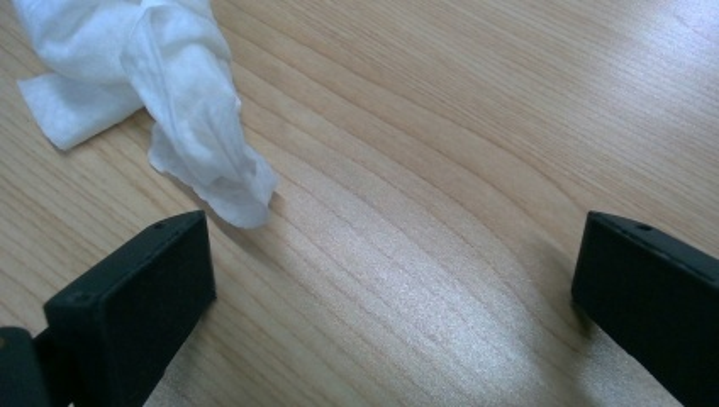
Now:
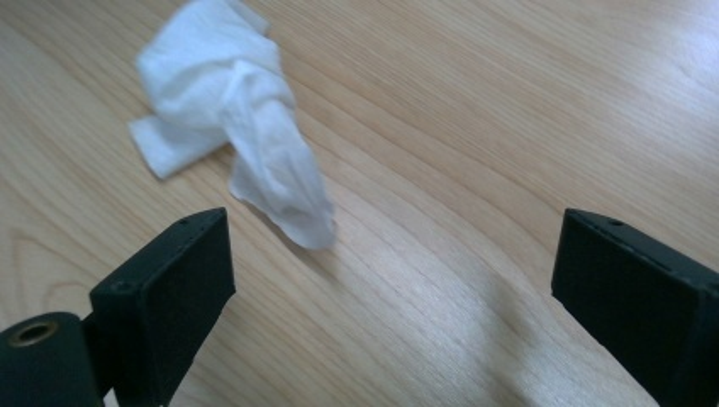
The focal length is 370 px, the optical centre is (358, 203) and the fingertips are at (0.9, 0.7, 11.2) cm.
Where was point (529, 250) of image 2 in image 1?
[516, 223]
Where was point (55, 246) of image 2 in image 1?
out of view
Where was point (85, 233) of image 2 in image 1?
out of view
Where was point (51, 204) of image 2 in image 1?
out of view
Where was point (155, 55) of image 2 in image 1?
out of view
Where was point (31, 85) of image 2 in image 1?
out of view
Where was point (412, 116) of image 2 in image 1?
[375, 72]
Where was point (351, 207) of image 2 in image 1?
[301, 178]
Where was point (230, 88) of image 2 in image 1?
[133, 25]
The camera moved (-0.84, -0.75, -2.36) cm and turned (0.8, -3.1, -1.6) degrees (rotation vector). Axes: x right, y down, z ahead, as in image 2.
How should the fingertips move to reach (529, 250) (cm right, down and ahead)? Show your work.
In image 1: (516, 223)
Lens distortion: small
With the camera's turn undone = (516, 223) rotated by (-0.8, 3.1, 1.6) degrees = (540, 234)
Disparity in y = 234 − 250 = -16 px
Pixels from centre = 234 − 203 = 31 px
Depth = (focal length × move down − pixels from centre × move ahead) ÷ disparity = (370 × (-0.75) − 31 × (-2.36)) ÷ (-16) = (-277.5 − (-73.16)) ÷ (-16) = -204.34 ÷ (-16) = 12.8 cm
Right of the camera = (x − centre x) × depth ÷ focal length = (529 − 358) × 12.8 ÷ 370 = 5.9 cm
Down from the camera = (y − centre y) × depth ÷ focal length = (250 − 203) × 12.8 ÷ 370 = 1.6 cm
Offset = (right, down, depth) − fingertips = (5.9, 1.6, 12.8) − (0.9, 0.7, 11.2) = (5.0, 0.9, 1.6) cm
Is that point where the fingertips would close? no
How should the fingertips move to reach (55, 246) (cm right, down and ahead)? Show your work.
In image 1: out of view, so can't triangulate
Depth by eye ≈ 12.9 cm
Right of the camera = (x − centre x) × depth ÷ focal length = (55 − 358) × 12.9 ÷ 370 = -10.6 cm
Down from the camera = (y − centre y) × depth ÷ focal length = (246 − 203) × 12.9 ÷ 370 = 1.5 cm
Offset = (right, down, depth) − fingertips = (-10.6, 1.5, 12.9) − (0.9, 0.7, 11.2) = (-11.5, 0.8, 1.7) cm
Is that point where the fingertips would close? no
